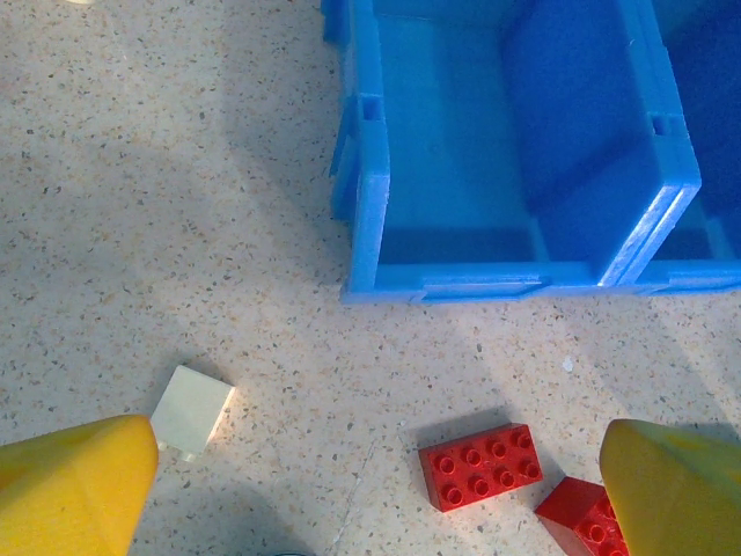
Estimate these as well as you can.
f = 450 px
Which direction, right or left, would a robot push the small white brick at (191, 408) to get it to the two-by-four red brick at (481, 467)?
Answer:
right
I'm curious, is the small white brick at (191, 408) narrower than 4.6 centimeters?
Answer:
yes
